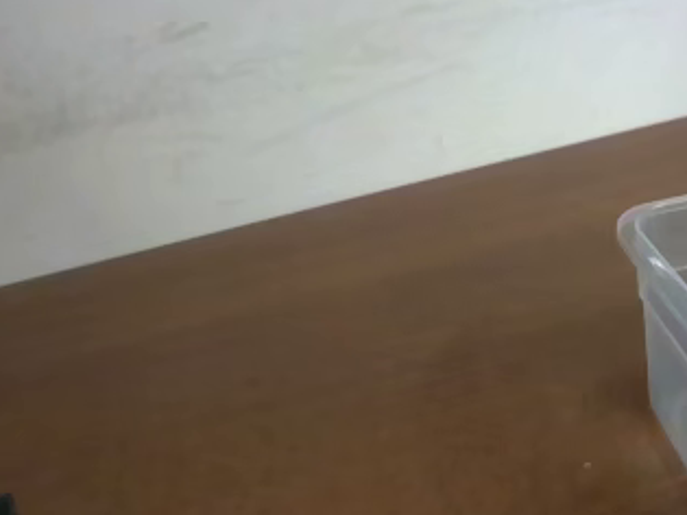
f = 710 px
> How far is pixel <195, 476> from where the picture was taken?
36.2 centimeters
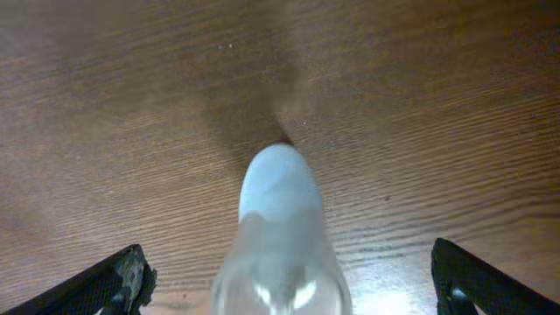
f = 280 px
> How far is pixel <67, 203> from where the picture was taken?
20.2 centimeters
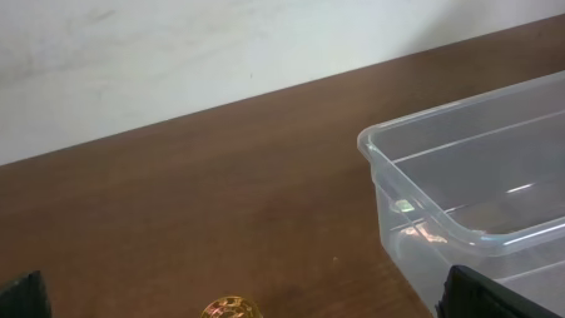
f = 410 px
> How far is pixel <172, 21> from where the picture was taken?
54.6 centimeters
